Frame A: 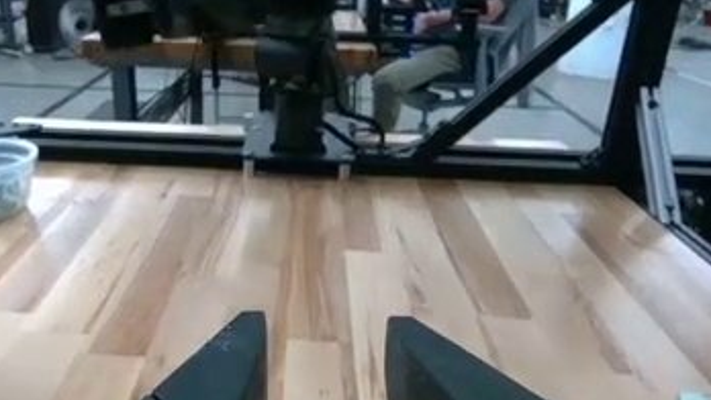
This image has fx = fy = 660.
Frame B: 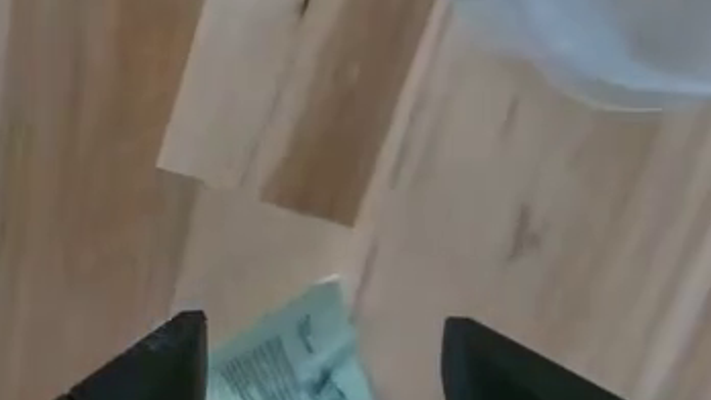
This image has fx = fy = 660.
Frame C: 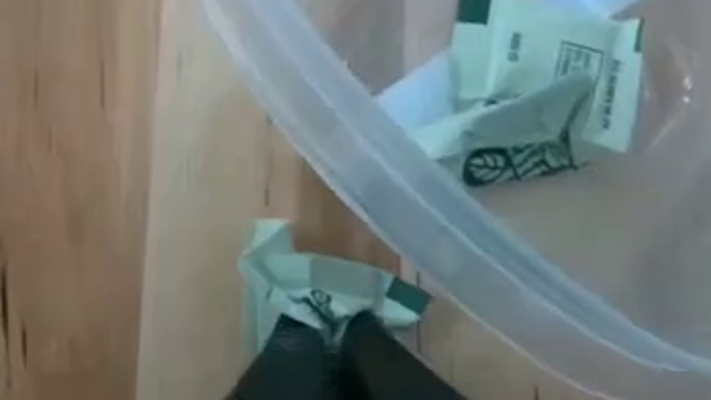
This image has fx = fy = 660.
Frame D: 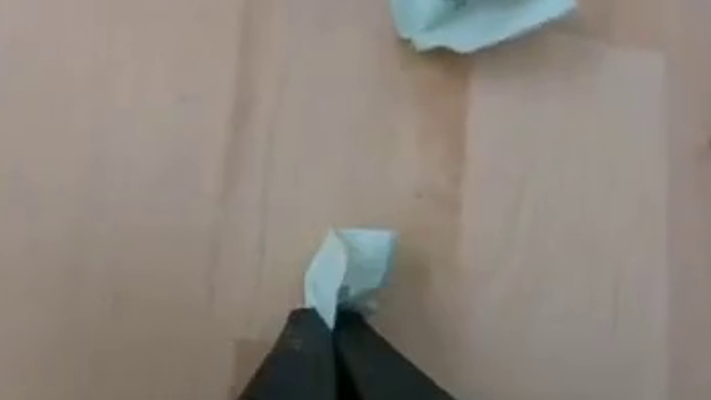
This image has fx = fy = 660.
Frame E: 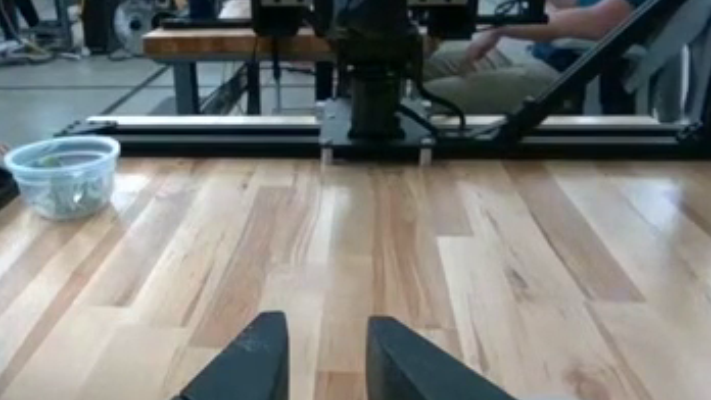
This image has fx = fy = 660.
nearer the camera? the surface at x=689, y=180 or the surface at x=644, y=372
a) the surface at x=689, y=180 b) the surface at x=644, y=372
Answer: b) the surface at x=644, y=372
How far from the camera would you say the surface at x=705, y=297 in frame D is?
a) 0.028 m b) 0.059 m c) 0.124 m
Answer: c) 0.124 m
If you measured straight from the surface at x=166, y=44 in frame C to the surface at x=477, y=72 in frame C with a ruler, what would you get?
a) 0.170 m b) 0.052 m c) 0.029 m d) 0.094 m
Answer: b) 0.052 m
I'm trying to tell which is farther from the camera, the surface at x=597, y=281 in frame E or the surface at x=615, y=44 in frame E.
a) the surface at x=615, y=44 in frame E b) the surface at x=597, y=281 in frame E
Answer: a) the surface at x=615, y=44 in frame E
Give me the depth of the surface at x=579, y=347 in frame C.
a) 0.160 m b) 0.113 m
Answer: b) 0.113 m
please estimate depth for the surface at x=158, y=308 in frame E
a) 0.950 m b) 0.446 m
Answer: b) 0.446 m
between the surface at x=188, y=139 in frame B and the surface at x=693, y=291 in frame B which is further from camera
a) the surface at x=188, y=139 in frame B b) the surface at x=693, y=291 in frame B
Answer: b) the surface at x=693, y=291 in frame B
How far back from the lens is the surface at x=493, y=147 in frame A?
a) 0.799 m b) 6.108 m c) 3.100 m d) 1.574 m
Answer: a) 0.799 m
